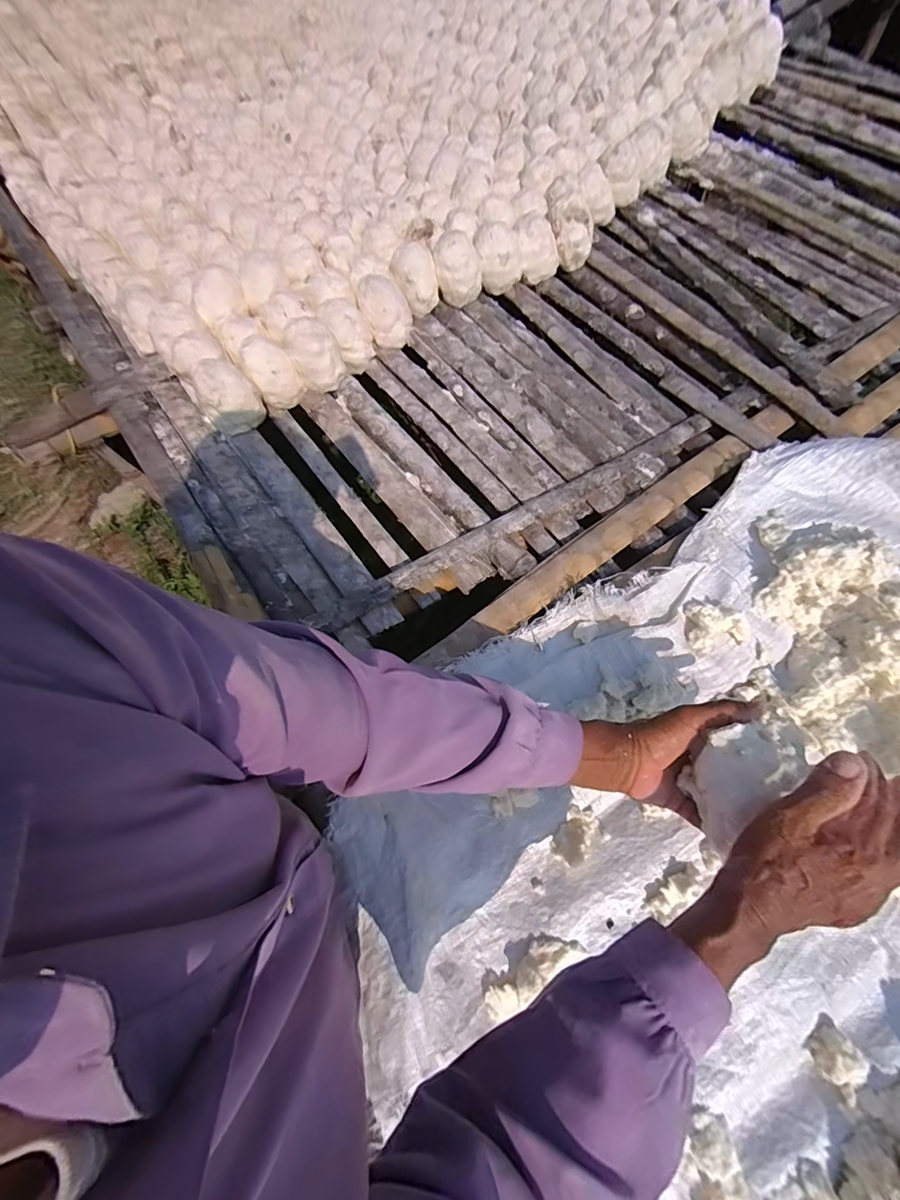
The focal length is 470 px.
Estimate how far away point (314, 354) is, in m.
0.731
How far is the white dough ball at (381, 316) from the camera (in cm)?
82.4
